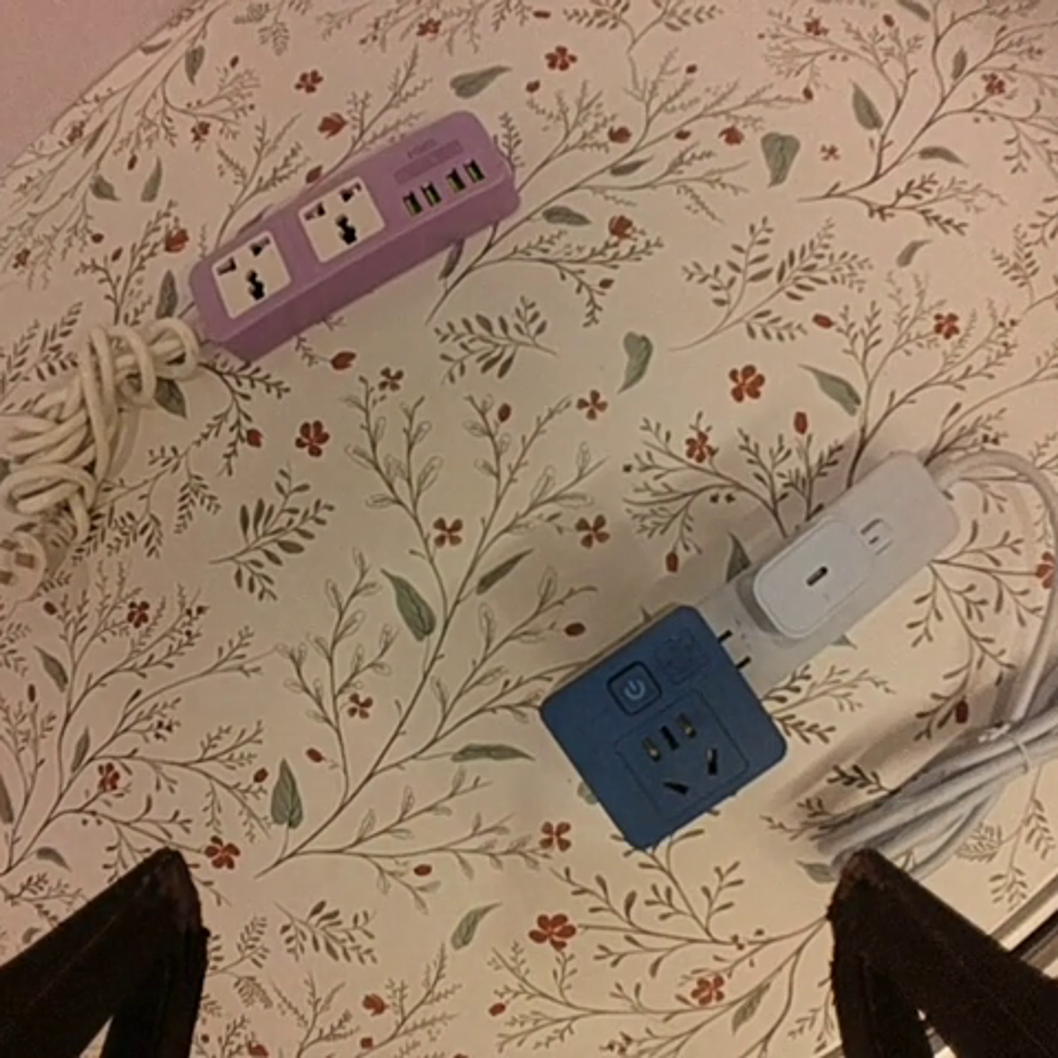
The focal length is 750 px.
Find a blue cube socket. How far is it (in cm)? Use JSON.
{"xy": [662, 726], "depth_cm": 22.1}
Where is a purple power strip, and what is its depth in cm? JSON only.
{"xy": [437, 186], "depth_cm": 31.3}
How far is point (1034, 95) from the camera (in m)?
0.304
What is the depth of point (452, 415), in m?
0.331
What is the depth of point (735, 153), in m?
0.325
